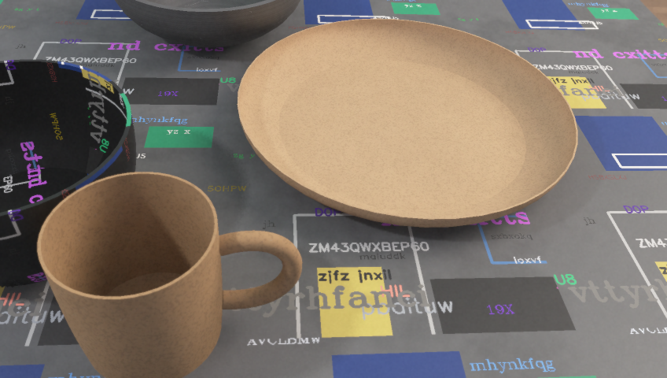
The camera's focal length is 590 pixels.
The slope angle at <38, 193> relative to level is 0°.
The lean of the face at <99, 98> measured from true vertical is 4°.
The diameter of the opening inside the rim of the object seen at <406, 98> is 24.7 centimeters.
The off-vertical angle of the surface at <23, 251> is 8°.
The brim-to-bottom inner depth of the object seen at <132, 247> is 7.3 centimeters.
